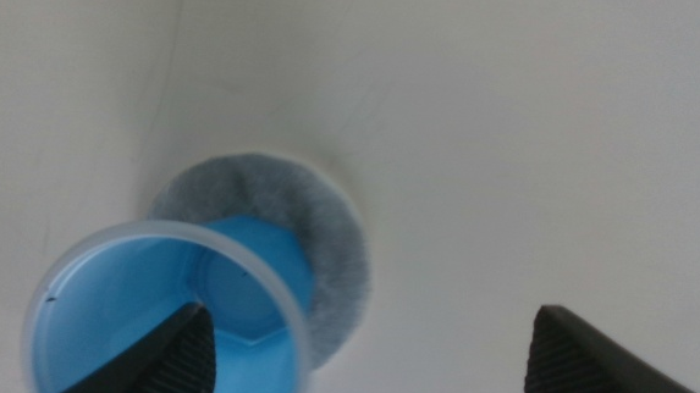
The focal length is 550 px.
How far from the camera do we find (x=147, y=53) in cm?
21.3

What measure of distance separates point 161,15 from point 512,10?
0.423ft

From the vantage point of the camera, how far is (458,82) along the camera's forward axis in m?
0.201

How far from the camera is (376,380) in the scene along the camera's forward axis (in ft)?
0.732

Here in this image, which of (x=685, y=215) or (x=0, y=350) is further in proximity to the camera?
(x=0, y=350)

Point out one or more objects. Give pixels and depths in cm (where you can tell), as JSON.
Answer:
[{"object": "mat", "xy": [334, 259], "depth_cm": 21.4}, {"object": "cup", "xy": [136, 308]}]

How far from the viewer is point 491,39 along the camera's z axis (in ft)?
0.647

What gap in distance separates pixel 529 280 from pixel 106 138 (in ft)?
0.570

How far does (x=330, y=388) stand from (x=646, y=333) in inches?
4.88

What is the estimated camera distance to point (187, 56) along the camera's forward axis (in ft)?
0.692

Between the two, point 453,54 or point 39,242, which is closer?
point 453,54

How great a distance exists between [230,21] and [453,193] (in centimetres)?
10.6

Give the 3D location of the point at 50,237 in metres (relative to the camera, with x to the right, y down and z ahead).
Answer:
(-0.122, 0.017, 0.226)

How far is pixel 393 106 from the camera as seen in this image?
0.205 metres

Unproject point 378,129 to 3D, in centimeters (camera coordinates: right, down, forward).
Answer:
(1.1, -2.5, 20.7)

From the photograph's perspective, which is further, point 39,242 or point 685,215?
point 39,242

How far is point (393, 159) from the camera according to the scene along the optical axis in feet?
0.681

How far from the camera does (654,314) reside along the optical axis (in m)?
0.210
